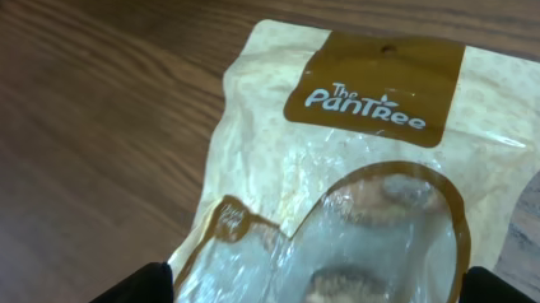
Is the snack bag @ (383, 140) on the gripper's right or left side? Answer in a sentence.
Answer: The snack bag @ (383, 140) is positioned to the gripper's right.
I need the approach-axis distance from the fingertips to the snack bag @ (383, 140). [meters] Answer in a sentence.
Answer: Only counting the approach direction, the snack bag @ (383, 140) is forward of the fingertip plane by 0.080 m.
